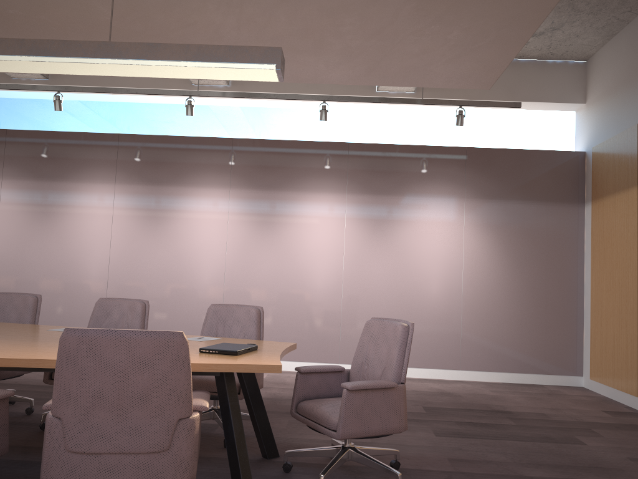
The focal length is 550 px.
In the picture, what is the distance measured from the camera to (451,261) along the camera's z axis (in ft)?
23.6

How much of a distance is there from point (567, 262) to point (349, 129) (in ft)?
11.1

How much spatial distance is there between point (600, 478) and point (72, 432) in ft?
10.5

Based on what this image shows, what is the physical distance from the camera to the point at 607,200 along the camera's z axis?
21.7ft

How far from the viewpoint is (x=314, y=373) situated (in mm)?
3549

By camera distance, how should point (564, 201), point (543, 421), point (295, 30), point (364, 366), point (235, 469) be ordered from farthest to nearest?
point (564, 201) → point (543, 421) → point (295, 30) → point (364, 366) → point (235, 469)

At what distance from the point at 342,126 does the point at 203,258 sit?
2641 mm

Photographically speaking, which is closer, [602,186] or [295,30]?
[295,30]

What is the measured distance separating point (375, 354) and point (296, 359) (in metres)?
3.81

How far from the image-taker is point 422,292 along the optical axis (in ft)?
23.6

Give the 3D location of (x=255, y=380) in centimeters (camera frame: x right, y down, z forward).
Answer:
(-40, 90, 354)

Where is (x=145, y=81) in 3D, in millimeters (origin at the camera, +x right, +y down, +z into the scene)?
(-2367, -2154, 7537)

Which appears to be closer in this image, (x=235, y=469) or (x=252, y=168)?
(x=235, y=469)

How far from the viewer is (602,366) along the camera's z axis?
654 cm

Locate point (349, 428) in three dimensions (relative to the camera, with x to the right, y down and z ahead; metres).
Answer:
(0.16, 1.03, 3.00)

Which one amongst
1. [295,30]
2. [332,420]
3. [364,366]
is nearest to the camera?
[332,420]

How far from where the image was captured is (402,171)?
732 cm

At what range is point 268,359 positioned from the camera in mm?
2896

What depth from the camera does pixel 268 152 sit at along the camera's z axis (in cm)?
740

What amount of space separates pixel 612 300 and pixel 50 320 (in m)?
7.01

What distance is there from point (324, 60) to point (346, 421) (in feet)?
10.3

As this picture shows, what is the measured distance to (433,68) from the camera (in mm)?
4900

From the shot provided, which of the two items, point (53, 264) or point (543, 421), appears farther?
point (53, 264)
